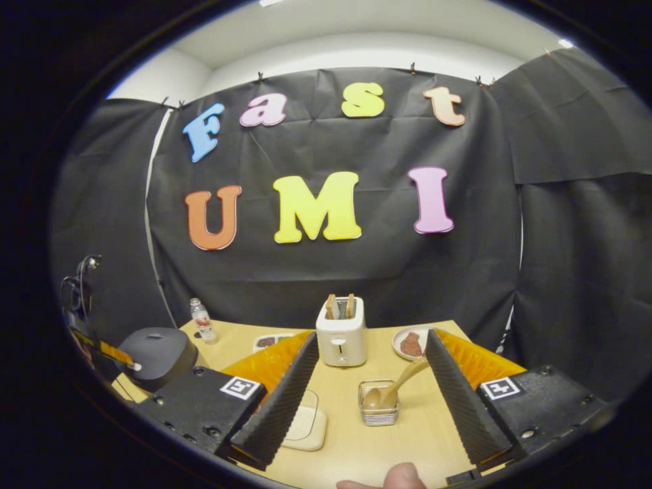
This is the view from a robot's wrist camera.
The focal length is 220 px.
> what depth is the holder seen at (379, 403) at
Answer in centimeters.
30.5
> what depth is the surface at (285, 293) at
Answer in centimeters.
88.6
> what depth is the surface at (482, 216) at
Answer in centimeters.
75.9
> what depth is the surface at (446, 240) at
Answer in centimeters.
79.3
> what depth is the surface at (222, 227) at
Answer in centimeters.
90.5
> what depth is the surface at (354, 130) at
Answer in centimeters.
83.8
